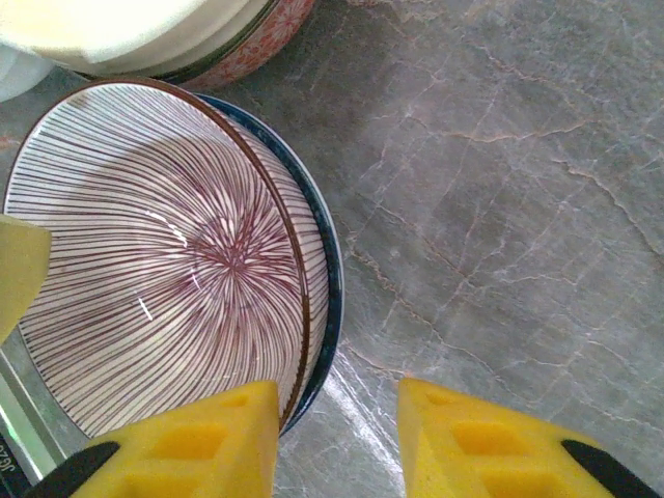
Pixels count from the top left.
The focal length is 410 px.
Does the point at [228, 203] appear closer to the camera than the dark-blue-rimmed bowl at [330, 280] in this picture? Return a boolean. False
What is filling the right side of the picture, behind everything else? a marble-look surface
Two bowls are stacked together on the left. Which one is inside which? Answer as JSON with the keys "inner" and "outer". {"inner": "striped bowl", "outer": "dark blue bowl"}
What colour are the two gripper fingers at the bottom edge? yellow
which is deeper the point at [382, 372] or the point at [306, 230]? The point at [382, 372].
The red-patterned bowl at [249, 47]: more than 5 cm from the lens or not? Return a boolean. True
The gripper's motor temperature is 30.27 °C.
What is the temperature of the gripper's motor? 30.27 °C
